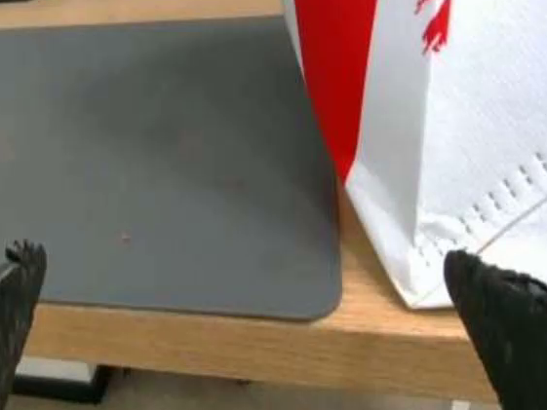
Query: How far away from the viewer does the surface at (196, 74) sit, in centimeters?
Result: The camera is 42.3 centimeters from the surface at (196, 74).
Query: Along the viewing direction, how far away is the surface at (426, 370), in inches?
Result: The depth is 8.4 inches.
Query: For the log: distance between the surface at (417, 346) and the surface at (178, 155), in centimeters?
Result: Close to 17.5 centimeters.
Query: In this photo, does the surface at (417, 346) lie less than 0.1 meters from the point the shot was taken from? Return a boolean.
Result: false
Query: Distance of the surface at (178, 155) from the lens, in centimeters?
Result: Maybe 31.1 centimeters.
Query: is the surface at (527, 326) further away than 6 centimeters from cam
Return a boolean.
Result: true
